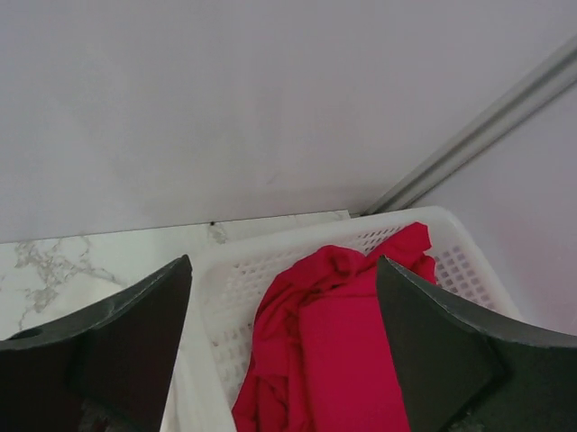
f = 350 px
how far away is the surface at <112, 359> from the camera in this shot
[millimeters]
82
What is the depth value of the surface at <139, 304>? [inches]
3.8
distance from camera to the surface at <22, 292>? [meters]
0.280
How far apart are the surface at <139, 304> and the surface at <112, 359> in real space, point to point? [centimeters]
1.8
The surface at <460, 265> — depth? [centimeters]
41.5
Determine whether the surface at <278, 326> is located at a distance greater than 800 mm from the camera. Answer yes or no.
no
